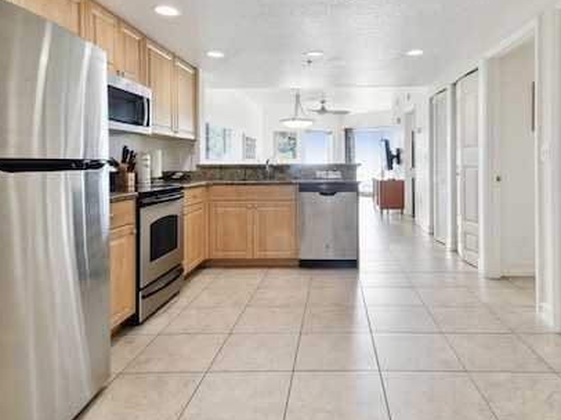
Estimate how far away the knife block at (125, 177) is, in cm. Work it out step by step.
Edge pixels: (124, 163), (124, 192)
Real span: about 23.6 cm
Span in the image = 192 - 163 = 29 px
Focal length: about 380 px
Distance = focal length * real span / span in the image = 380 * 23.6 / 29 = 309.2 cm
